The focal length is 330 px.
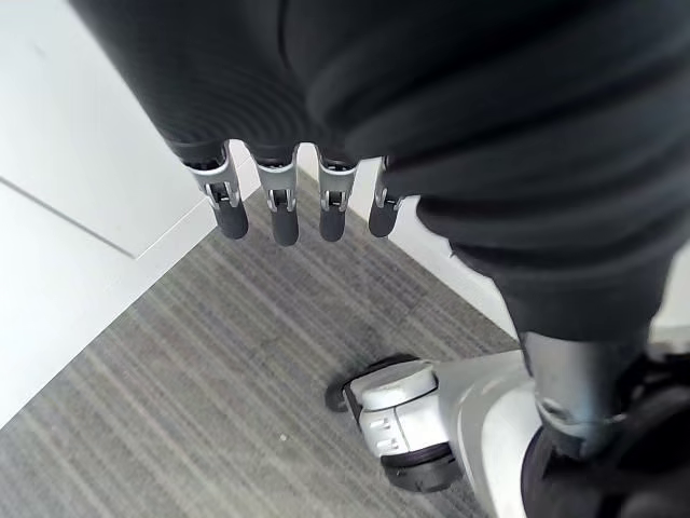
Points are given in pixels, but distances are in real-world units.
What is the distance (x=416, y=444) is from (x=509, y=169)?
11.18 inches

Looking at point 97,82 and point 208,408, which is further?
point 208,408

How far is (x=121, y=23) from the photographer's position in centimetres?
6.2

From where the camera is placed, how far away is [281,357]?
0.59 m

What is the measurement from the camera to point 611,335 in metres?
0.10

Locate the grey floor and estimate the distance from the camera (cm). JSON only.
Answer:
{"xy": [216, 366], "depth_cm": 58.7}

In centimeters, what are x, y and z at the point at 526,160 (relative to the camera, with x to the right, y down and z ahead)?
(3.5, -2.2, 6.7)

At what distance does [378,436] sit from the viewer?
30.2cm

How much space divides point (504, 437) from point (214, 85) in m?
0.23

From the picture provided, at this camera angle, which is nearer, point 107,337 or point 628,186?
point 628,186

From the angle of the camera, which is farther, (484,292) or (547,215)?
(484,292)

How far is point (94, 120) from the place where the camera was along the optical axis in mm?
362

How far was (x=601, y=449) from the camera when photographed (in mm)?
125

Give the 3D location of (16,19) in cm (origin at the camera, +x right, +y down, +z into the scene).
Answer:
(-27.4, -20.1, 25.4)

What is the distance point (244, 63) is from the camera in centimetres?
7.1

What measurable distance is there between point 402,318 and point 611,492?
509mm

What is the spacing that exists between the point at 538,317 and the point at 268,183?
121 mm

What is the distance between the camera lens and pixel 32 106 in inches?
12.12
